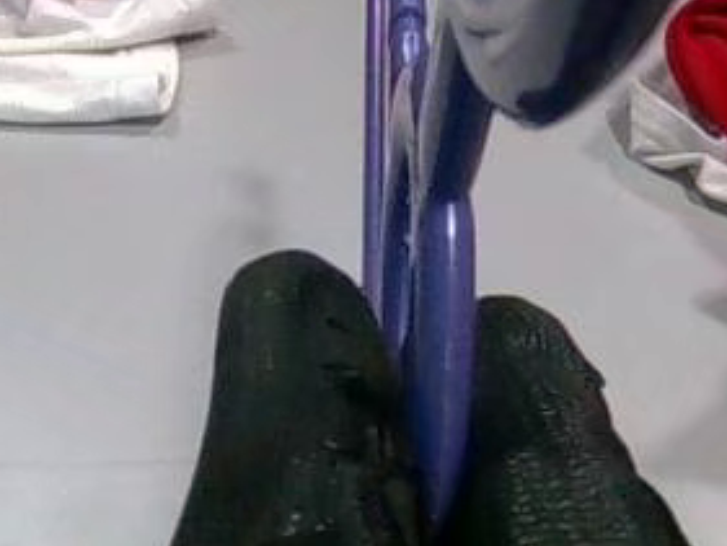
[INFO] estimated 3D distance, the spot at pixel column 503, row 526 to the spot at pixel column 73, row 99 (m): 0.382
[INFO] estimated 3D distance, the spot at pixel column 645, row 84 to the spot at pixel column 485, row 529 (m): 0.384
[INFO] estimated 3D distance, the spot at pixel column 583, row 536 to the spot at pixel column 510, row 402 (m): 0.013
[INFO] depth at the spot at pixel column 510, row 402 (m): 0.073
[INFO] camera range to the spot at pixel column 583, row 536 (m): 0.062
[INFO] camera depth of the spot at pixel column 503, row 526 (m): 0.064
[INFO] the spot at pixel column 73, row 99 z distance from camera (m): 0.414
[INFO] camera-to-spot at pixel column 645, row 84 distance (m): 0.423
